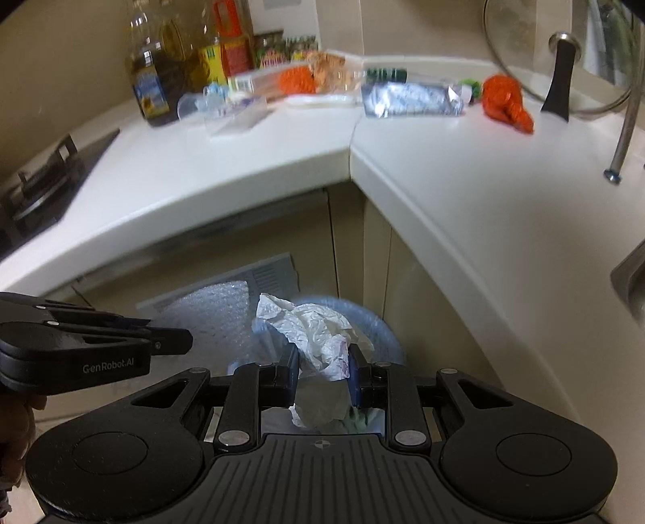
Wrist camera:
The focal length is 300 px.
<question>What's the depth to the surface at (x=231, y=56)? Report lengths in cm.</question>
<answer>approx. 44.7 cm</answer>
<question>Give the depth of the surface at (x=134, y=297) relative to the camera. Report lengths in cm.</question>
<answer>approx. 34.6 cm</answer>
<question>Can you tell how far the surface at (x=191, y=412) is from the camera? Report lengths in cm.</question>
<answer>approx. 6.7 cm</answer>
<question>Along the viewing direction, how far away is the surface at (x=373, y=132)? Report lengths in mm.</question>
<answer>approx. 299 mm</answer>
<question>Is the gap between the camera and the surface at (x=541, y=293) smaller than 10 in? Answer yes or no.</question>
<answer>yes</answer>
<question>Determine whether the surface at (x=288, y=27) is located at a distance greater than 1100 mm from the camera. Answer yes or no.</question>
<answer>no</answer>
